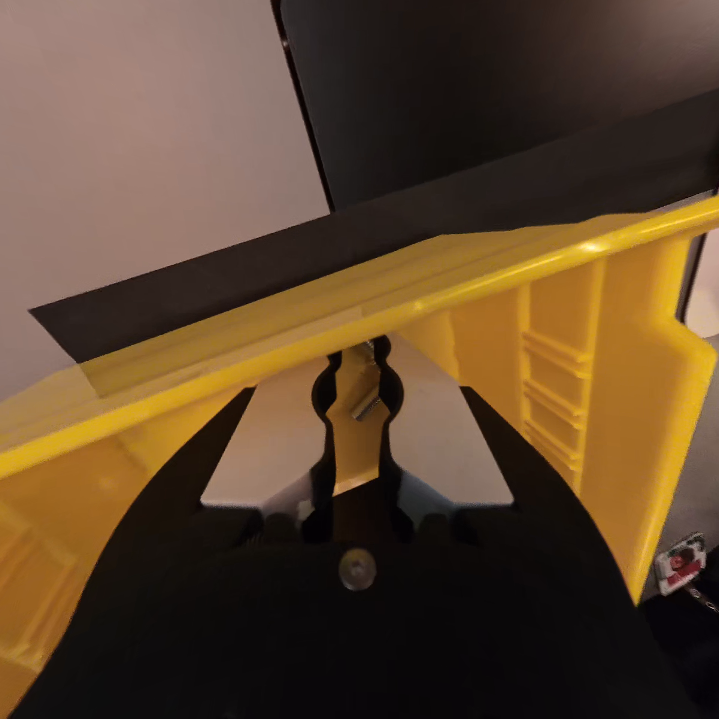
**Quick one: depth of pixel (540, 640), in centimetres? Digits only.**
4.2

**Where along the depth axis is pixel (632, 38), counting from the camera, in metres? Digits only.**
0.131

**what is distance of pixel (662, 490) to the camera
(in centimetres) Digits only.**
9.3

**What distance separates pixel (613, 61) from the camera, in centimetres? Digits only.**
13.3

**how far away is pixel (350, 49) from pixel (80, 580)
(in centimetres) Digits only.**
22.4

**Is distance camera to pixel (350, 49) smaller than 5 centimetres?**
No.

